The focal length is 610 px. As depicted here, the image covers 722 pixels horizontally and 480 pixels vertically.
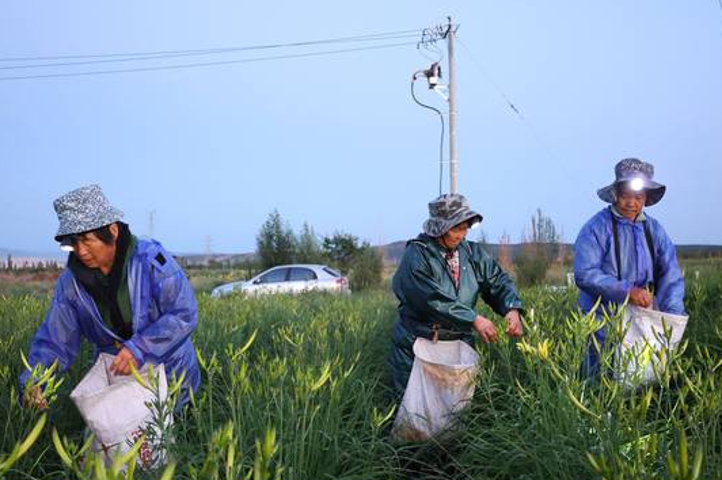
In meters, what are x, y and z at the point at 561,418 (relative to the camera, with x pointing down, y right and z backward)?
(0.70, 0.78, -2.40)

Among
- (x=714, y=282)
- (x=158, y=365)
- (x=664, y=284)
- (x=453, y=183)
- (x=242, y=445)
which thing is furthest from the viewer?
(x=453, y=183)

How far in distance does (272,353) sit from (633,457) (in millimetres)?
3546

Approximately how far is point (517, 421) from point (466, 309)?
658 millimetres

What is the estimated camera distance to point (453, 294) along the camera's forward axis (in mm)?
3495

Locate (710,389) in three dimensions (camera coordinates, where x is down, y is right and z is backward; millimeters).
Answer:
(540, 1249, -2229)

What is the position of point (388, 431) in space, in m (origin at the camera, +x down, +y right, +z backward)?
(1.09, 0.16, -3.41)

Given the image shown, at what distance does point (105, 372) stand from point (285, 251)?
68.5 feet

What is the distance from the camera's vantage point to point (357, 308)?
7320mm

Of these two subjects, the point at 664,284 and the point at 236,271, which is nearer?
the point at 664,284

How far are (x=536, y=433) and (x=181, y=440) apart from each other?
143 centimetres

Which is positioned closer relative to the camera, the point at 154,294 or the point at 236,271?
the point at 154,294

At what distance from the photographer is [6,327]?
16.8ft

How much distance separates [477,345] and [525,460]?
3.83ft

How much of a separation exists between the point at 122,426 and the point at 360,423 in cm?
146

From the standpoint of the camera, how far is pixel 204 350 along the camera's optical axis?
4.21 meters

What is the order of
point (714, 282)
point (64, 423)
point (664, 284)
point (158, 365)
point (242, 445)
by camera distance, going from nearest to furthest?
1. point (242, 445)
2. point (158, 365)
3. point (64, 423)
4. point (664, 284)
5. point (714, 282)

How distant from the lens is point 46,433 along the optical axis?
2871 millimetres

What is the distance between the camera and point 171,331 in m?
2.69

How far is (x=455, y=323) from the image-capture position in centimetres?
339

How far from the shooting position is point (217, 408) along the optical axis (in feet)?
9.46

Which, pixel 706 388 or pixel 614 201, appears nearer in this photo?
pixel 706 388

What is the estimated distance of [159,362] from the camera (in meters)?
2.69
